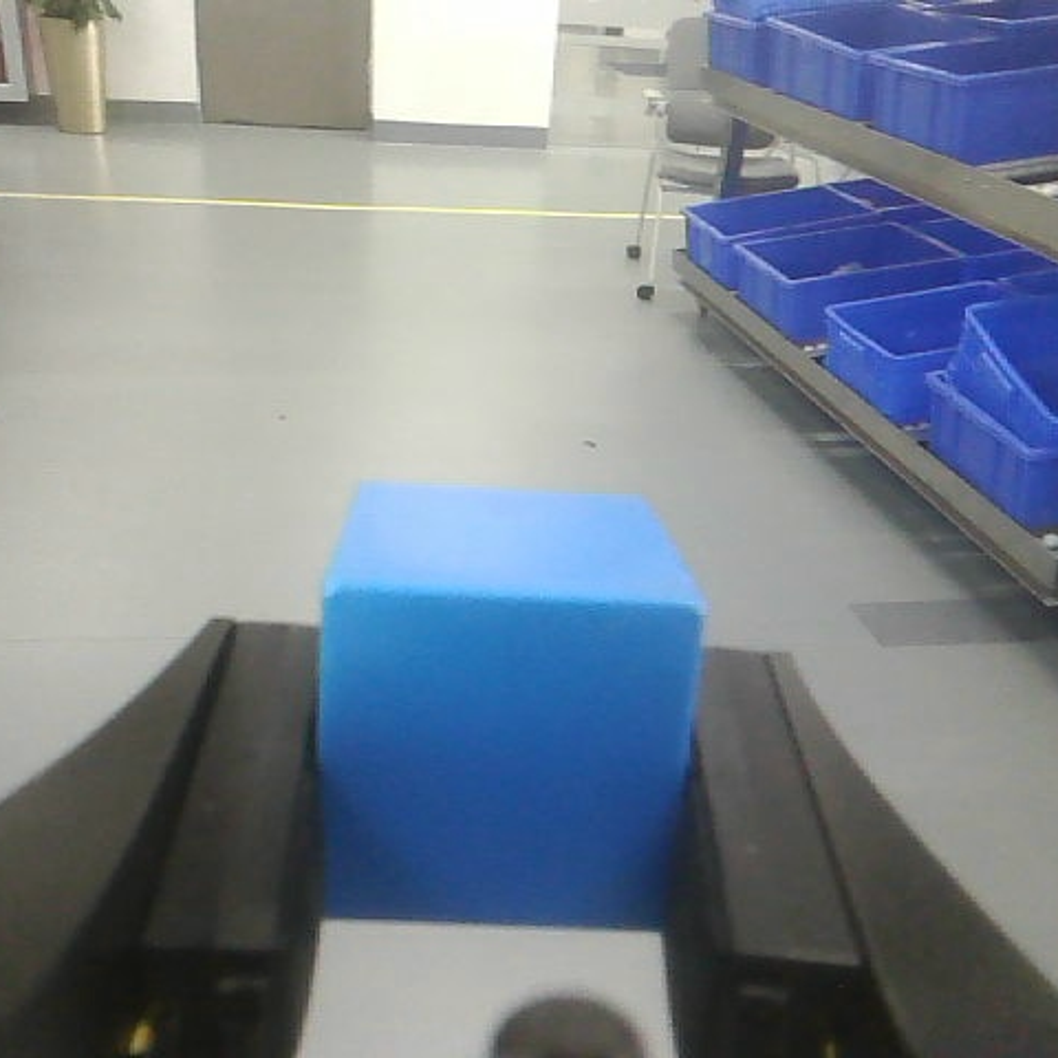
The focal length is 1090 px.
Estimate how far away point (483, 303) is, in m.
3.309
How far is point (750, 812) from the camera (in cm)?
9.1
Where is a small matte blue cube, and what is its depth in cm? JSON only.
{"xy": [512, 660], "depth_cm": 9.3}
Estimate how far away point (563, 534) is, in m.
0.103
